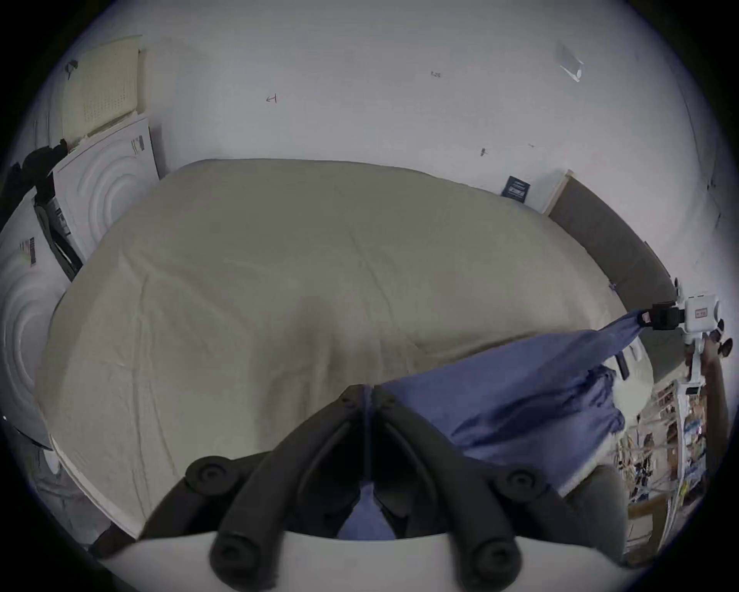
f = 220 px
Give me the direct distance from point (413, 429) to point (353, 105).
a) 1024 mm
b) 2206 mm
a)
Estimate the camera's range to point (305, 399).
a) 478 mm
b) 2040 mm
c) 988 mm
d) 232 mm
d)
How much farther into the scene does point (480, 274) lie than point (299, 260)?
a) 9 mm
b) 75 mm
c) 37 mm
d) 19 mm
b)
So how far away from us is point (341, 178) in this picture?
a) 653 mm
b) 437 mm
a)
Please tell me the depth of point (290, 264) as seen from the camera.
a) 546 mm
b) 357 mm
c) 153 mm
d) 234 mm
b)
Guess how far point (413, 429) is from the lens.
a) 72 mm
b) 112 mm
a)
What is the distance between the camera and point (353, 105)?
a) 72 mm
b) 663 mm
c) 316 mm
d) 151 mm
b)
